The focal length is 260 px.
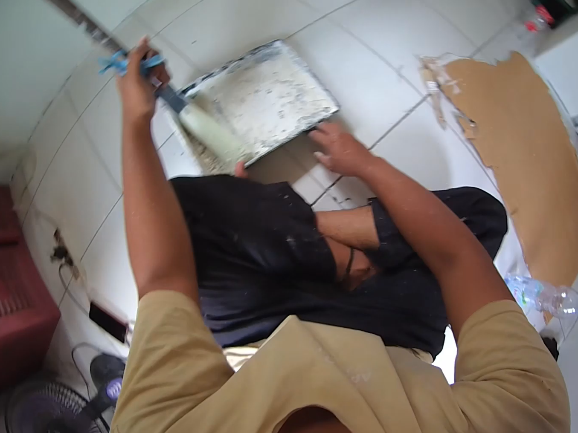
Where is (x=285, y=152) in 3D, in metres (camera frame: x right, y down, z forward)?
(-0.009, -0.149, 0.596)

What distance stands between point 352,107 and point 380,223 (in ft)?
1.085

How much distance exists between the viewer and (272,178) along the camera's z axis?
1.932 feet

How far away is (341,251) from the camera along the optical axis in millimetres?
517

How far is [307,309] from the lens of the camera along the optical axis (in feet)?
1.498

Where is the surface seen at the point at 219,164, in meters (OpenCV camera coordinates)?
(-0.170, -0.127, 0.618)

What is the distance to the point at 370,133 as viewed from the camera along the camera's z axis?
2.033ft

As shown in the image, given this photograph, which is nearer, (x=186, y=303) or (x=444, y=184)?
(x=186, y=303)

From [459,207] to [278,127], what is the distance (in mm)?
434

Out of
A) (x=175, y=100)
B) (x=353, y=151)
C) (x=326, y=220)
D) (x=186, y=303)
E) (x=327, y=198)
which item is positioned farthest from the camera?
(x=327, y=198)

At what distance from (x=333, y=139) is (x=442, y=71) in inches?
18.35

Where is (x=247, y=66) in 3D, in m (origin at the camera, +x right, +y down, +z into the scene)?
(-0.115, -0.391, 0.600)

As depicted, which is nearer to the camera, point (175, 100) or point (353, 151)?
point (175, 100)

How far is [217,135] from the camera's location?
0.561m

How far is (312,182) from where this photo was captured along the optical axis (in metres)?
0.610

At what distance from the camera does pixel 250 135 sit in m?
0.603

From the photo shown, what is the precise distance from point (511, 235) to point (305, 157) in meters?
0.668

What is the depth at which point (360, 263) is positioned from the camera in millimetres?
517

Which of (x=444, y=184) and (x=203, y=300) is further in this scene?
(x=444, y=184)

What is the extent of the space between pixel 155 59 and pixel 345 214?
1.502ft

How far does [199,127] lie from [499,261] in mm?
911

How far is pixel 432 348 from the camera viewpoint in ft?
1.379

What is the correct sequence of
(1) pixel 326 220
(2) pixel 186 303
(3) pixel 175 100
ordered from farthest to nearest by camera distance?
(1) pixel 326 220
(3) pixel 175 100
(2) pixel 186 303
